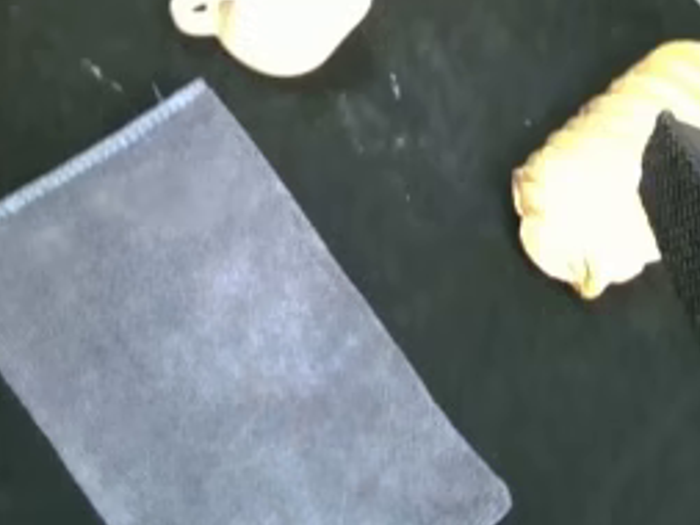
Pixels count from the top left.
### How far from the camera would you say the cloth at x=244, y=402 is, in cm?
28 centimetres.

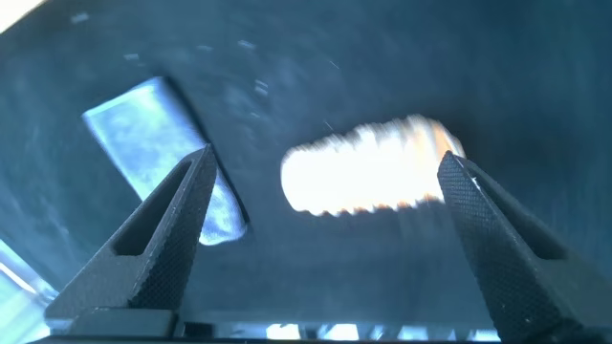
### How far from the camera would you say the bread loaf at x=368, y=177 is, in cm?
23 centimetres.

